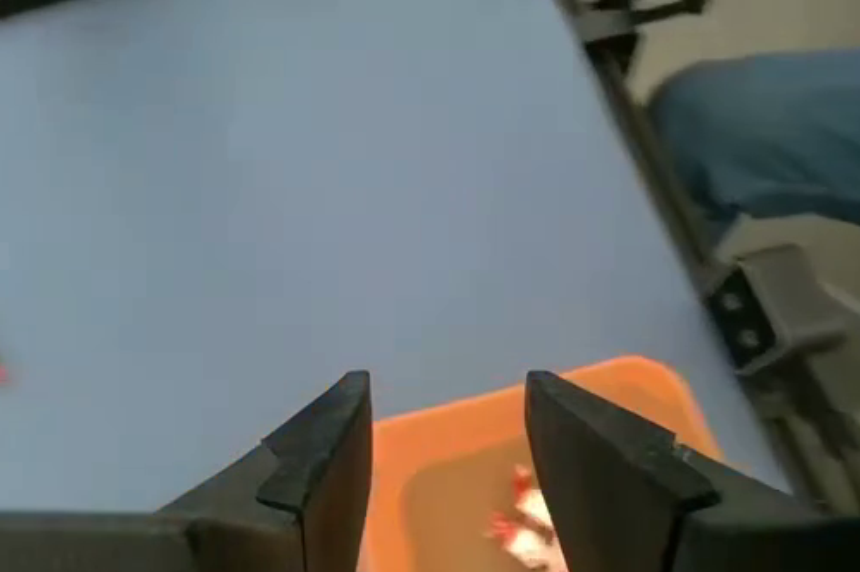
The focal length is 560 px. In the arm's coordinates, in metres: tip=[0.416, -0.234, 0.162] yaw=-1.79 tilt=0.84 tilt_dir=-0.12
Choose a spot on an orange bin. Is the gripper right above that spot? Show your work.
Orange bin: at (449, 449)
Going straight down, the gripper lands at: (463, 517)
Offset right in the image ≈ -0.005 m
Offset up in the image ≈ 0.027 m
Image right, in the arm's axes = (cos(yaw), sin(yaw)) = (cos(-1.79), sin(-1.79)) = (-0.217, -0.976)
Image up, in the arm's axes = (-sin(yaw), cos(yaw)) = (0.976, -0.217)
Move = offset right × image right + offset up × image up = -0.005 × (-0.217, -0.976) + 0.027 × (0.976, -0.217) = (0.027, -0.001) m
Goal = tip + move = (0.416, -0.234) + (0.027, -0.001) = (0.443, -0.235) m
Distance to move = √(0.027² + (-0.001)²) = 0.027 m
Lined up (within 0.02 m)? 0.027 ≥ 0.02, so no
